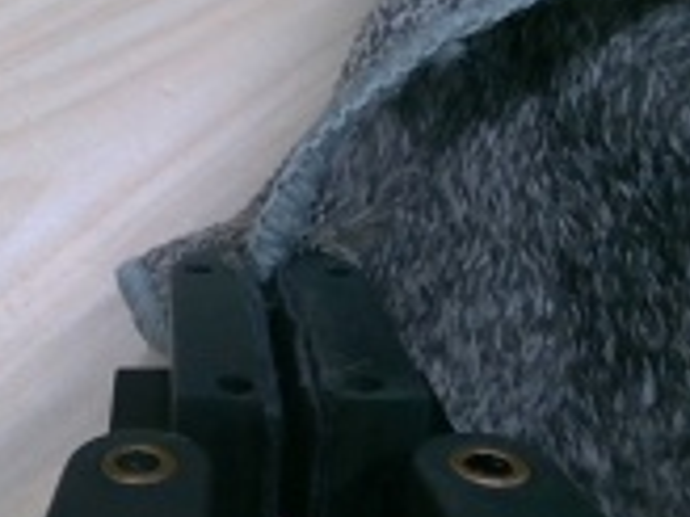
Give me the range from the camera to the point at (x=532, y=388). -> Looks like 18.9 centimeters.
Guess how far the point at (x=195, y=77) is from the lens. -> The camera is 21.7 centimeters from the point at (x=195, y=77).
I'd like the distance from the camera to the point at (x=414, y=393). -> Close to 8.3 centimeters.
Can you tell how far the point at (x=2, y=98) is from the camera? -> Close to 20.3 centimeters.
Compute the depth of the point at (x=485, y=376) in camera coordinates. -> Roughly 18.9 centimeters from the viewpoint.
